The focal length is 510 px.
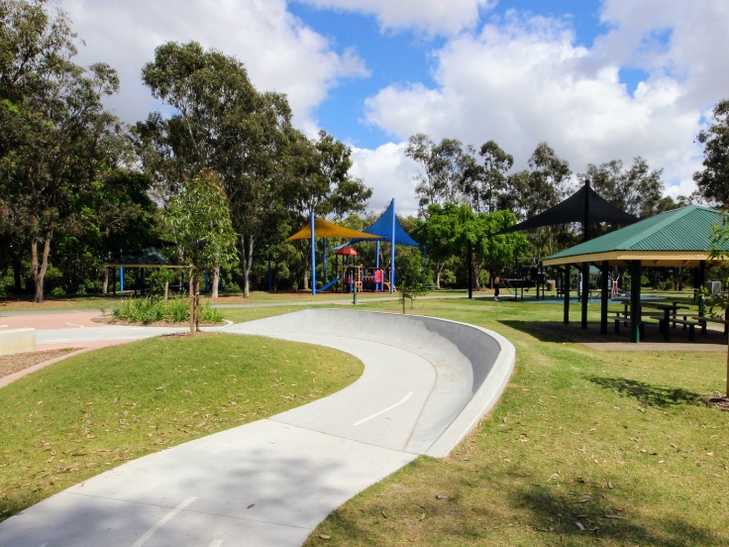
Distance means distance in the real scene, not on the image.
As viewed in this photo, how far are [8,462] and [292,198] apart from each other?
33.9 meters

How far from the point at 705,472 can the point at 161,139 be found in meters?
35.9

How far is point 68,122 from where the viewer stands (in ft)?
99.2

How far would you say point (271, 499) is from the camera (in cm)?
431

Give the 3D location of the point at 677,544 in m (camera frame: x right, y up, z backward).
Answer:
(2.22, -1.92, -3.61)

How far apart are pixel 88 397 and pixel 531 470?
6.20 meters

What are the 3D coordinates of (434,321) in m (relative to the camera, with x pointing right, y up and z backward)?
(1.92, -1.33, -14.05)

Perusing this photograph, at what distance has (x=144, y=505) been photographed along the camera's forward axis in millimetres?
4175

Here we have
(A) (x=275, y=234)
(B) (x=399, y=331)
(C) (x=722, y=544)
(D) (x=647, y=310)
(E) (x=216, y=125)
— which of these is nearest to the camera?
(C) (x=722, y=544)

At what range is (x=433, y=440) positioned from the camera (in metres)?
5.96

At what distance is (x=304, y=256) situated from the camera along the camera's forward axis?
158ft

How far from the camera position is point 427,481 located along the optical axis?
4699mm

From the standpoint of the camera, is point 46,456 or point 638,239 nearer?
point 46,456

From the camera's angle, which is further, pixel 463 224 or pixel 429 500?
pixel 463 224

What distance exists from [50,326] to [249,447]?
15.2 metres

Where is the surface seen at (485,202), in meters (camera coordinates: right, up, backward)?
(14.51, 8.49, -61.28)

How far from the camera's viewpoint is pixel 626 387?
7.71 metres

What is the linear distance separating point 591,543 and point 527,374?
15.0 ft

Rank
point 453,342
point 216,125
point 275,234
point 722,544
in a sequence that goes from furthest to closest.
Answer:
point 275,234 > point 216,125 > point 453,342 > point 722,544

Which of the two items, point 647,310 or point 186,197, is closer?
point 186,197

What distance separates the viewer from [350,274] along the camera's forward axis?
1675 inches

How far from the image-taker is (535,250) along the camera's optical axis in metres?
59.7

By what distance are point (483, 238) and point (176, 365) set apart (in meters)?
36.1
